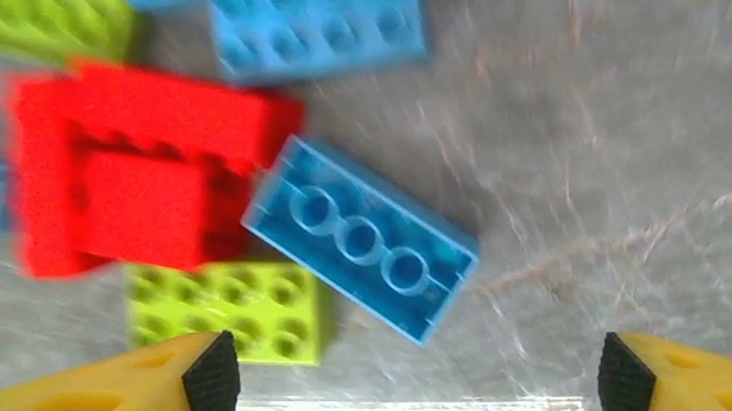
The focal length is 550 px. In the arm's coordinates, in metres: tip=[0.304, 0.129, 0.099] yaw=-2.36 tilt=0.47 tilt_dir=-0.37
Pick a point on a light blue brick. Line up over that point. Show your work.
Light blue brick: pixel (389, 254)
Where the gripper would land: (462, 270)
Offset right in the picture ≈ -0.021 m
Offset up in the picture ≈ 0.004 m
Picture right, in the arm's axes = (cos(yaw), sin(yaw)) = (cos(-2.36), sin(-2.36)) = (-0.710, -0.704)
Picture up, in the arm's axes = (-sin(yaw), cos(yaw)) = (0.704, -0.710)
Move = offset right · picture right + offset up · picture up = -0.021 · (-0.710, -0.704) + 0.004 · (0.704, -0.710) = (0.018, 0.012) m
New position = tip + move = (0.304, 0.129) + (0.018, 0.012) = (0.322, 0.141) m
Distance to move = √(0.018² + 0.012²) = 0.022 m
Lined up to begin with (within 0.02 m)? 0.022 ≥ 0.02, so no
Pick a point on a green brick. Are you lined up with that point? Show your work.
Green brick: pixel (275, 307)
Where the gripper would land: (462, 270)
Offset right in the picture ≈ -0.057 m
Offset up in the picture ≈ -0.014 m
Picture right, in the arm's axes = (cos(yaw), sin(yaw)) = (cos(-2.36), sin(-2.36)) = (-0.710, -0.704)
Picture up, in the arm's axes = (-sin(yaw), cos(yaw)) = (0.704, -0.710)
Move = offset right · picture right + offset up · picture up = -0.057 · (-0.710, -0.704) + (-0.014) · (0.704, -0.710) = (0.031, 0.050) m
New position = tip + move = (0.304, 0.129) + (0.031, 0.050) = (0.335, 0.179) m
Distance to move = √(0.031² + 0.050²) = 0.059 m
Lined up (within 0.02 m)? 0.059 ≥ 0.02, so no
